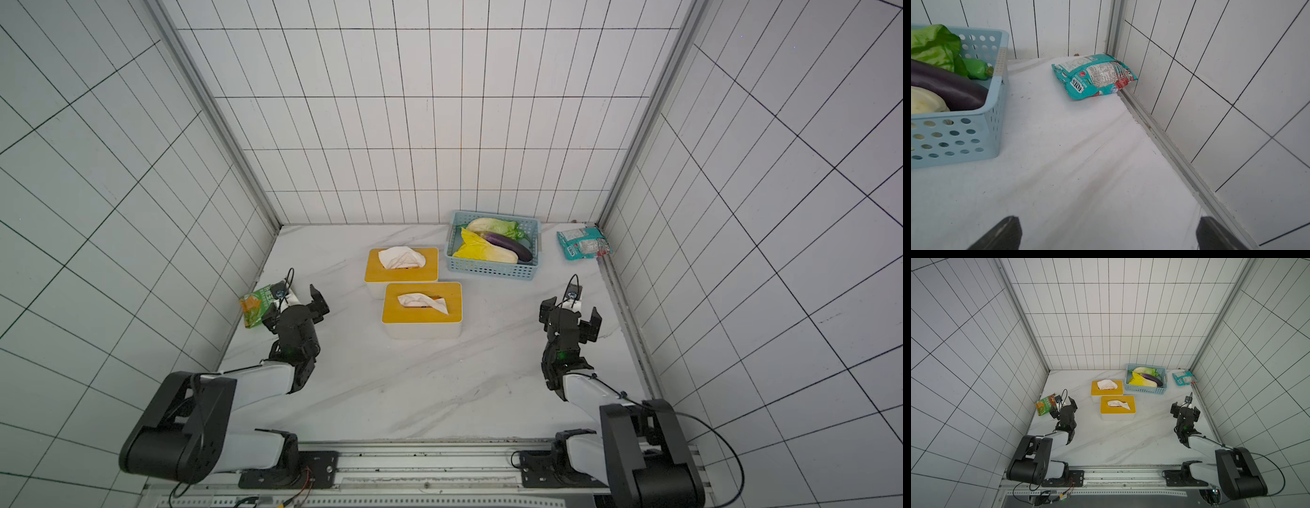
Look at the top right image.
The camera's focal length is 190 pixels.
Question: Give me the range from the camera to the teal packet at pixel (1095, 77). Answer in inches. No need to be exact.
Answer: roughly 15 in

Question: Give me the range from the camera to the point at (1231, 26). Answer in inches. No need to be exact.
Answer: roughly 11 in

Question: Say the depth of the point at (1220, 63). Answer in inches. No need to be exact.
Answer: roughly 12 in

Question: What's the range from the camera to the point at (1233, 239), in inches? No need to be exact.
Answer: roughly 3 in

